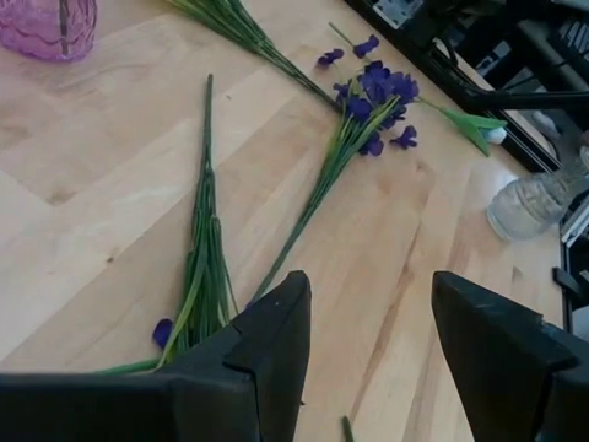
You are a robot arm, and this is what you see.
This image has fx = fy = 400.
Input: Do you need to move left to be aligned with the pink vase?
Output: yes
Input: What lateral offset do the fingertips have to make up to be aligned with the purple flower located at <405, 140> (inches)?
Output: 3.0 in right
Input: How far should the end effector advance along its axis to be level with the purple flower located at <405, 140> (inches)?
Output: around 15.3 in
